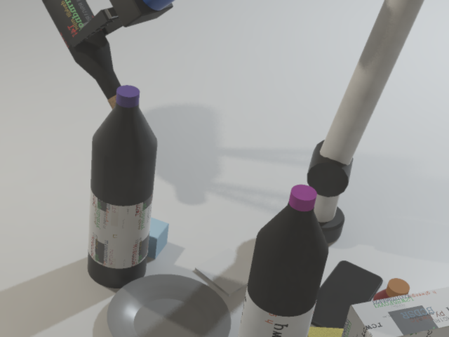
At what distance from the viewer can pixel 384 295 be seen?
116.7cm

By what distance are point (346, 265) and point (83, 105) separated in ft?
2.012

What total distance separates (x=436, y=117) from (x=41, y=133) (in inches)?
31.56

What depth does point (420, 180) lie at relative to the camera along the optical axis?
1571 mm

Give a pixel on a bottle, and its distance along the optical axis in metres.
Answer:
(285, 271), 0.986 metres

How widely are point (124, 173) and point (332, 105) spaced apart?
0.731 meters

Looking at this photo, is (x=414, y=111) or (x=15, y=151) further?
(x=414, y=111)

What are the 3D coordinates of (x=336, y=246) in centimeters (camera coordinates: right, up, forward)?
(18.2, -12.6, 139.0)

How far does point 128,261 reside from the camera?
122.4 cm

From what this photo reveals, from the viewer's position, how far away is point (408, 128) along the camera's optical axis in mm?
1717

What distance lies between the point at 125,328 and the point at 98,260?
113 mm

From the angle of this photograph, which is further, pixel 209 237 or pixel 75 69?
pixel 75 69

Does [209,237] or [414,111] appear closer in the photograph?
[209,237]

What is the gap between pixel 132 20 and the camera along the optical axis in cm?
121.3

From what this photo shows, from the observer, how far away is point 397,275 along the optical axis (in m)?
1.349

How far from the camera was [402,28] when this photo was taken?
116.8 centimetres

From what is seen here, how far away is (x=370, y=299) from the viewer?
4.223 feet

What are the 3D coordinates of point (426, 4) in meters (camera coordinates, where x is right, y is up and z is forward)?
(0.528, 0.429, 2.230)
